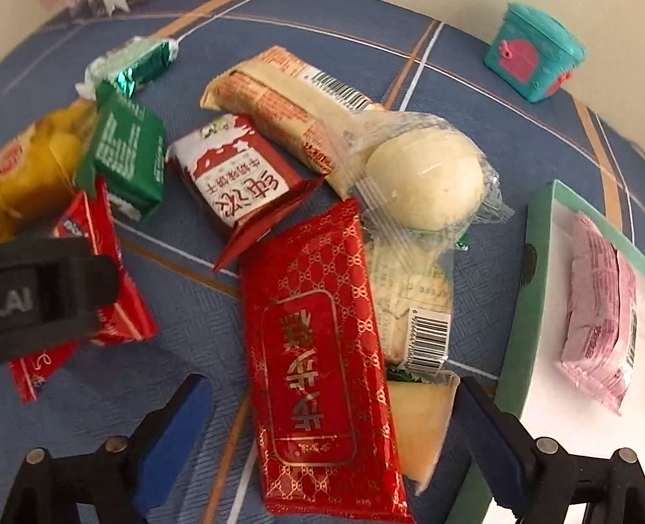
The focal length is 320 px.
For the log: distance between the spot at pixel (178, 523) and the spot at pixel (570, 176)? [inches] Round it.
That's roughly 13 in.
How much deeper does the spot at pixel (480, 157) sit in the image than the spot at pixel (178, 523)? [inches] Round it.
By about 2 in.
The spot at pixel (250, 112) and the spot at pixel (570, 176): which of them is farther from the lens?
The spot at pixel (570, 176) is the farther one.
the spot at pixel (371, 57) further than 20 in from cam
no
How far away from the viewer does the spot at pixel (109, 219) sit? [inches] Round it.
Estimated at 4 in.
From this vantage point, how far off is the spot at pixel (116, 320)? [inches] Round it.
About 4 in.
